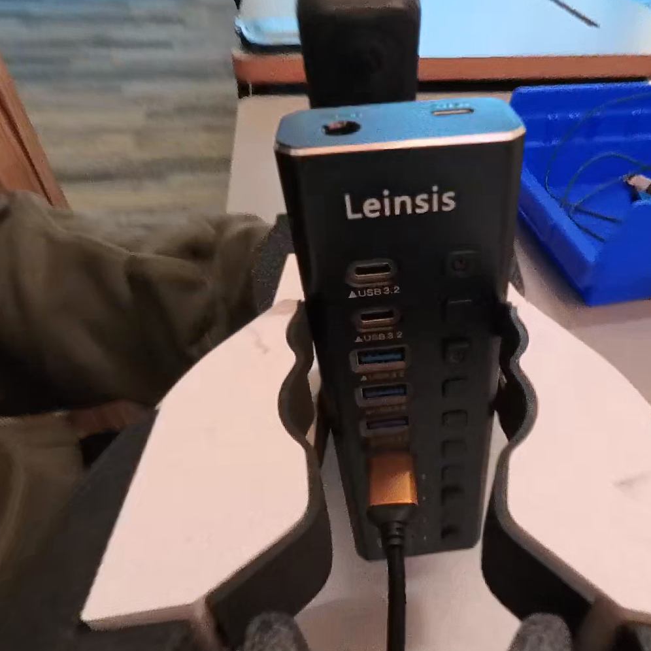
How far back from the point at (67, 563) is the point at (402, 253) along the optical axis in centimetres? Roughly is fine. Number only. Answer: 5
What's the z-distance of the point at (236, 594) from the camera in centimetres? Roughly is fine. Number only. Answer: 7
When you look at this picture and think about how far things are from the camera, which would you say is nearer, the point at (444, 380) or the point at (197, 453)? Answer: point at (197, 453)
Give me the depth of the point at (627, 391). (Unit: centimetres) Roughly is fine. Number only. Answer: 9
